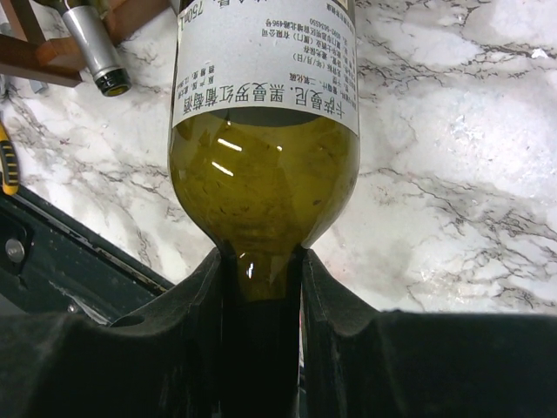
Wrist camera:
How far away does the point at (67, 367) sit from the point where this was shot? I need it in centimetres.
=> ~4.0 cm
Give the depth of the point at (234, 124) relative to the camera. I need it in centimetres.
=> ~10.3 cm
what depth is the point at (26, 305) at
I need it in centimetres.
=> ~42.5 cm
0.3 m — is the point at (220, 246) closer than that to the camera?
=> yes
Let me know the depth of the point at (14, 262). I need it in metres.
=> ~0.416 m
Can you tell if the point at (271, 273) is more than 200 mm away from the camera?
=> no
